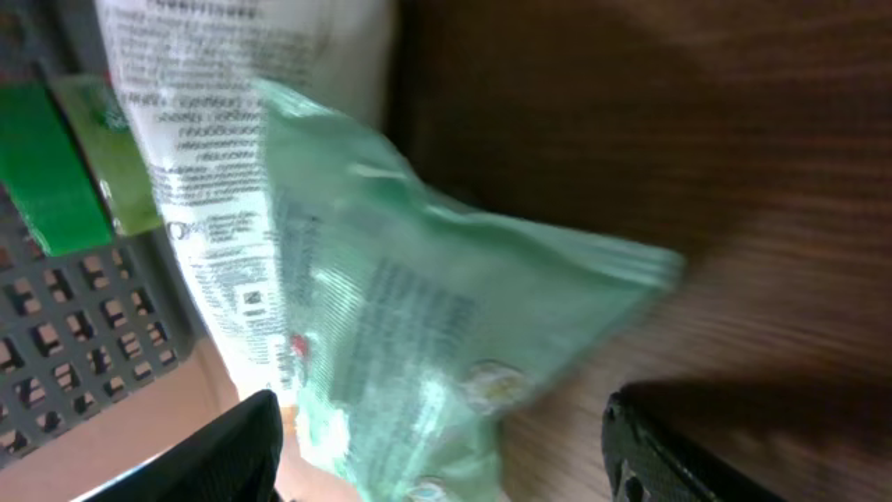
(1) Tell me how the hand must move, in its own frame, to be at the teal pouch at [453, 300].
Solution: 0.002 m right, 0.033 m up, 0.008 m back
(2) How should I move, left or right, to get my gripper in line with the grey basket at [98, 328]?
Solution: Left
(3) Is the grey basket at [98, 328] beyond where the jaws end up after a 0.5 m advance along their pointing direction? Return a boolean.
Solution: False
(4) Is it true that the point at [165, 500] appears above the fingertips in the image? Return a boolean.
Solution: False
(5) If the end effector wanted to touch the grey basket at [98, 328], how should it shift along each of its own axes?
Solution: 0.285 m left, 0.141 m down, 0.235 m forward
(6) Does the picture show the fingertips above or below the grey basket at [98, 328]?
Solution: Below
